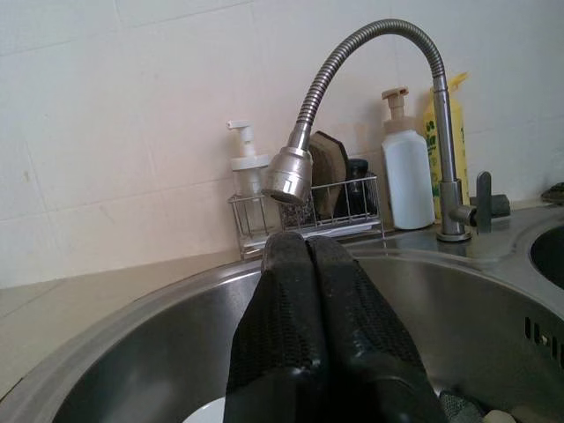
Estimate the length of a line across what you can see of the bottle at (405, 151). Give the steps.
Physical span ~ 18.4 cm
Endpoints: (396, 88), (416, 228)
Apparent span = sqrt((416 - 396)**2 + (228 - 88)**2) = 141 px
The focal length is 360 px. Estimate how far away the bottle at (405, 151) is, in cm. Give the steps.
Distance = focal length * physical span / apparent span = 360 * 18.4 / 141 = 47.0 cm
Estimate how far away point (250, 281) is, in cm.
45.2
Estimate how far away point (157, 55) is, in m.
0.512
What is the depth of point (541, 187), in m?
0.534
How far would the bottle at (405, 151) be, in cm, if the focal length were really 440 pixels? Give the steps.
Distance = focal length * physical span / apparent span = 440 * 18.4 / 141 = 57.4 cm
